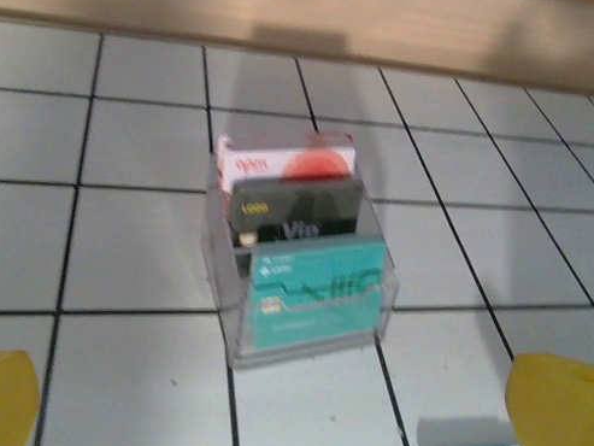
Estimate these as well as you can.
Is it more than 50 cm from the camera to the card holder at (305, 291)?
No.

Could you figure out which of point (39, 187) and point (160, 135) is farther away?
point (160, 135)

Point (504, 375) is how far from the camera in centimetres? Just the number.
33.4

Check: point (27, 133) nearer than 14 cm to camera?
No.

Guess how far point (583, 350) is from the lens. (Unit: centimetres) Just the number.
36.7

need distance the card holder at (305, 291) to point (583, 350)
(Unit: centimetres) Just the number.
22.7

